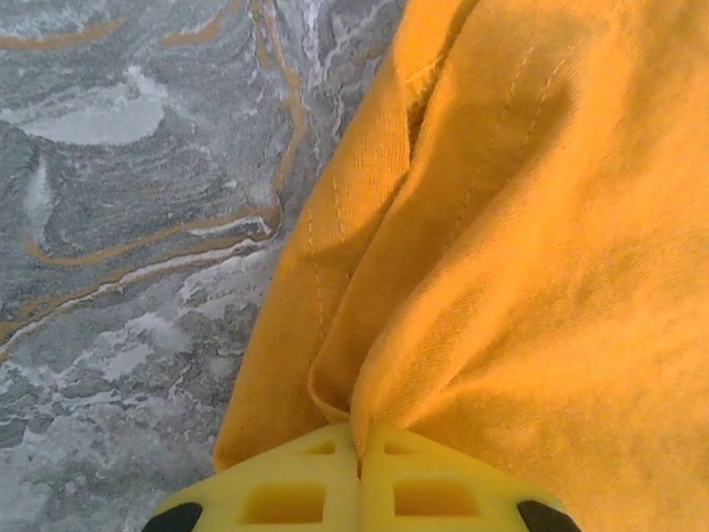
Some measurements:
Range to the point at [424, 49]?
10.0 centimeters.
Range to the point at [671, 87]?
10.5 centimeters.
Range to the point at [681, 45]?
10.6 centimeters.
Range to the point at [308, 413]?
9.7 centimeters.
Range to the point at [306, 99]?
10.1 centimeters.
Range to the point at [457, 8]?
10.1 centimeters.
